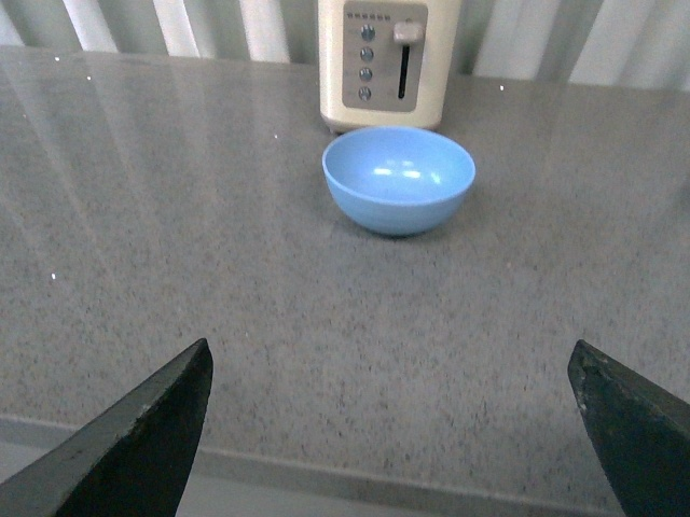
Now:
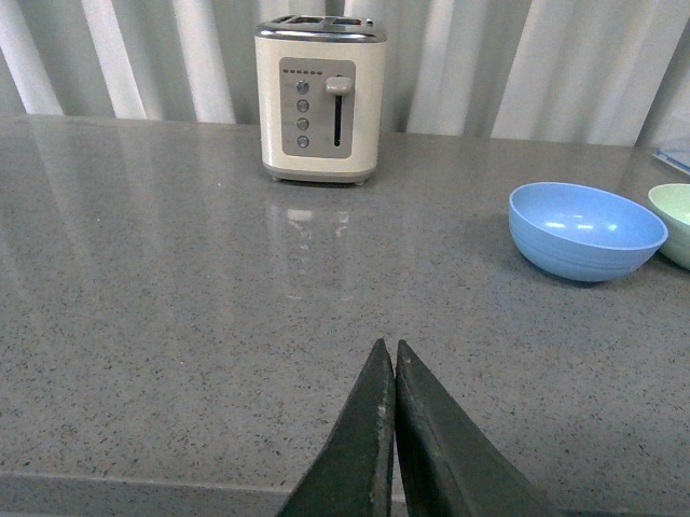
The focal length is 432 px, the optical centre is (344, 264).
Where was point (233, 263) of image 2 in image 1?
[292, 227]
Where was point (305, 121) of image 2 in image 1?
[368, 71]
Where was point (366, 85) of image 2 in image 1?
[437, 31]
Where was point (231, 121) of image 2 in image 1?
[285, 60]
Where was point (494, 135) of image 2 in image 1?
[573, 80]
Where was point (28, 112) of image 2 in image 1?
[84, 49]
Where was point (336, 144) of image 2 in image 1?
[401, 98]
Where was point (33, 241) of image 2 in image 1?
[101, 196]
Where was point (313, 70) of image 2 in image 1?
[380, 14]
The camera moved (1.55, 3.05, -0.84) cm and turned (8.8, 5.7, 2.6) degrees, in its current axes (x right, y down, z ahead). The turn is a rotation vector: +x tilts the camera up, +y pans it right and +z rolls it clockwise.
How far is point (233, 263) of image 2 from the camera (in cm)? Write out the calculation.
Match in image 1: (292, 227)
Lens distortion: small
With the camera's turn undone = (292, 227) rotated by (-8.8, -5.7, -2.6) degrees = (248, 297)
Disparity in y = 297 − 263 = 34 px
Pixels from centre = 297 − 264 = 33 px
Depth = (focal length × move down − pixels from centre × move ahead) ÷ disparity = (432 × 3.05 − 33 × (-0.84)) ÷ 34 = (1317.6 − (-27.72)) ÷ 34 = 1345.32 ÷ 34 = 39.6 cm
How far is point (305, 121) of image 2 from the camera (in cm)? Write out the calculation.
Match in image 1: (368, 71)
Lens distortion: small
With the camera's turn undone = (368, 71) rotated by (-8.8, -5.7, -2.6) degrees = (318, 146)
Disparity in y = 146 − 121 = 25 px
Pixels from centre = 146 − 264 = -118 px
Depth = (focal length × move down − pixels from centre × move ahead) ÷ disparity = (432 × 3.05 − (-118) × (-0.84)) ÷ 25 = (1317.6 − 99.12) ÷ 25 = 1218.48 ÷ 25 = 48.7 cm
